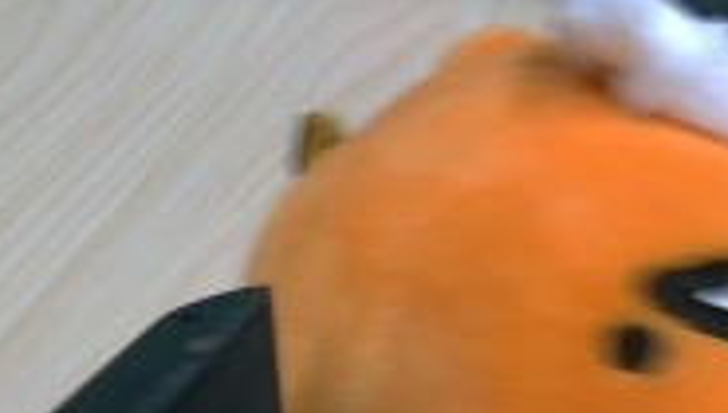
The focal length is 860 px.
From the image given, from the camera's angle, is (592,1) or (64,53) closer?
(592,1)

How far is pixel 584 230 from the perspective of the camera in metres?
0.104

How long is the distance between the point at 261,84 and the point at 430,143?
0.171 metres

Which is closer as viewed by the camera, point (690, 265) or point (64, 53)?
point (690, 265)

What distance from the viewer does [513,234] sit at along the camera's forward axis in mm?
106

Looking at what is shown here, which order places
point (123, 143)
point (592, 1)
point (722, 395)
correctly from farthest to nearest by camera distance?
point (123, 143)
point (592, 1)
point (722, 395)

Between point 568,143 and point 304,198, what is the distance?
3.6cm

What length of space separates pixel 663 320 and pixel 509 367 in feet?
0.063

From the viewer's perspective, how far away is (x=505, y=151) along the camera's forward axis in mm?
115

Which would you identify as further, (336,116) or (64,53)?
(64,53)

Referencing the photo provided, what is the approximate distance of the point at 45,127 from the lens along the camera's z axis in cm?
27.6

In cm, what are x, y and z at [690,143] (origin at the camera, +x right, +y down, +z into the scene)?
(4.4, -0.9, 11.0)

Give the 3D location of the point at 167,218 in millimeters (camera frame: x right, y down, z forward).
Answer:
(-51, 4, 245)

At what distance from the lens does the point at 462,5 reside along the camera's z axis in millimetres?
315

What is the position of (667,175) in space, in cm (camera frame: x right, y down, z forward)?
(3.9, -0.4, 10.7)

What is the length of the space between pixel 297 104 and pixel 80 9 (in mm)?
93

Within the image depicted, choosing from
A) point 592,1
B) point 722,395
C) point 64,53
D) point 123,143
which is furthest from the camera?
point 64,53

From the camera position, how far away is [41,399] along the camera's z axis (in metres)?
0.205

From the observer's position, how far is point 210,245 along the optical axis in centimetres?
23.7

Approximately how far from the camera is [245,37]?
30.6 cm

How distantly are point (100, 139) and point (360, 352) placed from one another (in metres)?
0.190

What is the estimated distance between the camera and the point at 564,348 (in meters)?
0.097

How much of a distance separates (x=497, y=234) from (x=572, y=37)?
0.030m
